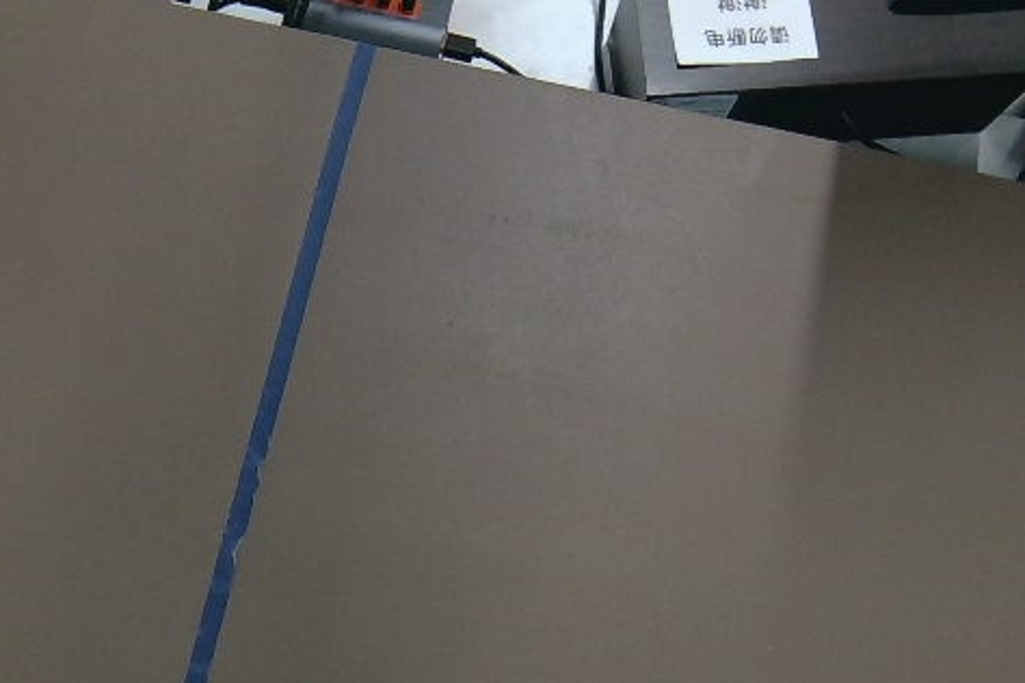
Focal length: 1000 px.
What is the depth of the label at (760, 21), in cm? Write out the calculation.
Actual size: about 7.9 cm
Opposite edges: (671, 27), (811, 18)
Size in pixels = sqrt((811 - 671)^2 + (27 - 18)^2) = 140 px
Distance = focal length * actual size / size in pixels = 1000 * 7.9 / 140 = 56.4 cm
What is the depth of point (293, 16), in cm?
58.4
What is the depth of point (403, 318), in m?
0.487
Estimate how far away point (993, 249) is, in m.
0.500
